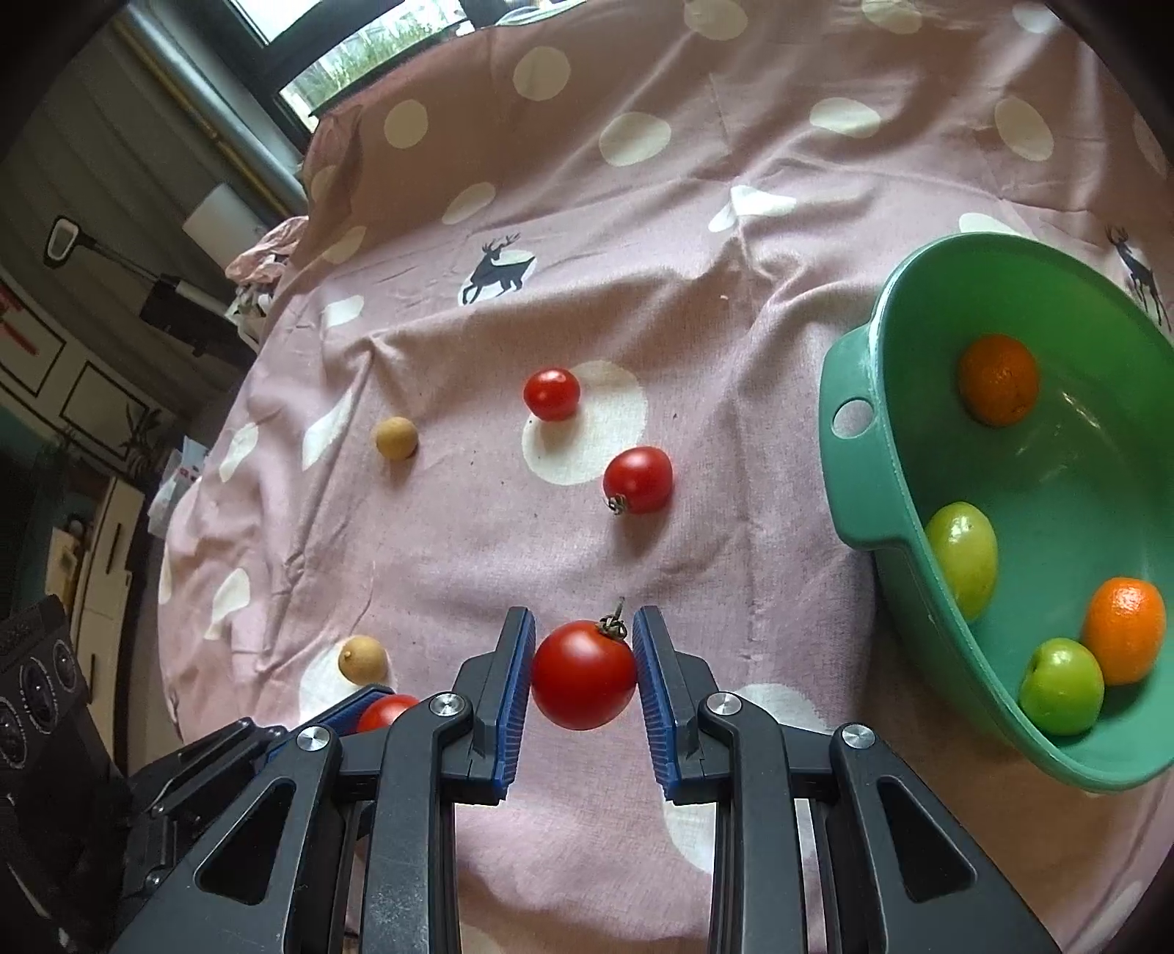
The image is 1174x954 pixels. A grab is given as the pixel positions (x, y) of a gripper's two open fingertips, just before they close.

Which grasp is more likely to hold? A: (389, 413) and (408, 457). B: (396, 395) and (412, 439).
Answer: A

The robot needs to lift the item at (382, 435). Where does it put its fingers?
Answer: [[372, 452], [418, 419]]

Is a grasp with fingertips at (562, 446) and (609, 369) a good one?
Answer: No

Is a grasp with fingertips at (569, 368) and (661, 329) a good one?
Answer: No

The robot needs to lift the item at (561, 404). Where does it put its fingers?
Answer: [[494, 426], [625, 375]]

